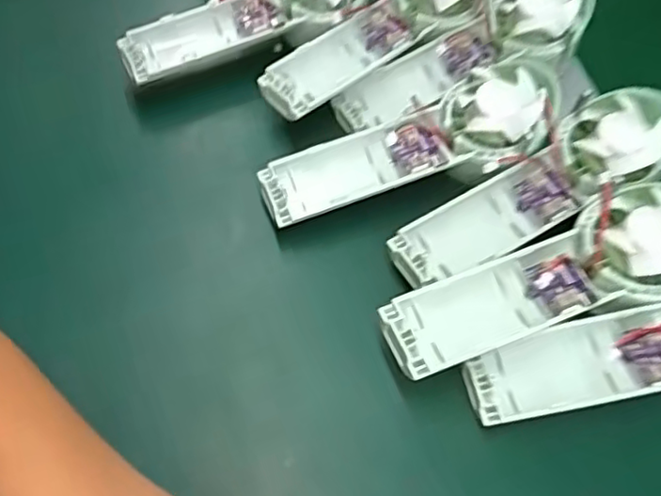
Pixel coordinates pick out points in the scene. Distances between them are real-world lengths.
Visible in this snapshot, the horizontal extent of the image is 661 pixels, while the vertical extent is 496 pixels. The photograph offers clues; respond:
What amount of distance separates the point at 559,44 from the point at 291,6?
0.176 meters

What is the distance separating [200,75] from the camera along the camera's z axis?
452mm

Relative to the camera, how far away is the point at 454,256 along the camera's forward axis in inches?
14.04

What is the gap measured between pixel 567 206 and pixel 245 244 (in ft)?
0.607

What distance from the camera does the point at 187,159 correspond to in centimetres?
42.4

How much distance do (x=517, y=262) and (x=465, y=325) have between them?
4.5cm

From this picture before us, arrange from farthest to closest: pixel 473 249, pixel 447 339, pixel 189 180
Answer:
pixel 189 180
pixel 473 249
pixel 447 339

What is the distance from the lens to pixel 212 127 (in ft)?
1.416

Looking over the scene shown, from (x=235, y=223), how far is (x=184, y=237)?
0.109 feet

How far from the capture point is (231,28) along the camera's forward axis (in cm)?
42.9

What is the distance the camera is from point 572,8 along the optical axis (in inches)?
16.30

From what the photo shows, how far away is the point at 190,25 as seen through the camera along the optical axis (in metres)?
0.423

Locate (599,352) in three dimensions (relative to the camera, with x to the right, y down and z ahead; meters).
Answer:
(0.136, 0.053, 0.333)

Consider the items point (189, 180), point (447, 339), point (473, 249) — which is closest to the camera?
point (447, 339)

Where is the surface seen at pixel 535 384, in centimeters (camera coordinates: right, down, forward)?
(10.4, 6.9, 33.1)

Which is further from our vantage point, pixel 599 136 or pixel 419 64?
pixel 419 64

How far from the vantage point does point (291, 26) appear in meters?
0.429

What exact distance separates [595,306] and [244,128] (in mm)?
243

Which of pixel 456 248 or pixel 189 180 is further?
pixel 189 180

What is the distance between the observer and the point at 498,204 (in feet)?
1.217

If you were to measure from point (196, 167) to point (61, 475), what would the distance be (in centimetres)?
23.0

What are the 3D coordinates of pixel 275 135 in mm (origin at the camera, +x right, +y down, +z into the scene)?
(-37, -76, 430)
